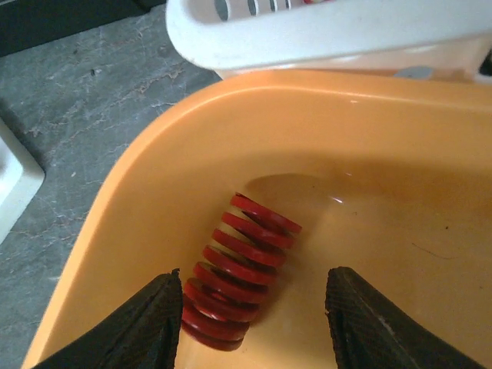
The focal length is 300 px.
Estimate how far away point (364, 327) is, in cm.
6.3
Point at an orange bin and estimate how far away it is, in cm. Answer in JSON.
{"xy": [377, 161], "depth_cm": 8.4}
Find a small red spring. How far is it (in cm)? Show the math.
Position in the image: (227, 288)
Edge pixels: (198, 341), (268, 209)
Span in pixels = sqrt((268 - 198)^2 + (341 - 209)^2) = 149 px
Real span ≈ 5.0 cm
Depth = focal length * real span / span in pixels = 300 * 5.0 / 149 = 10.1 cm
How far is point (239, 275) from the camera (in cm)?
9.9
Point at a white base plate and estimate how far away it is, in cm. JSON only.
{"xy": [21, 174], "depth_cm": 19.1}
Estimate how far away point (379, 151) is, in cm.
7.8
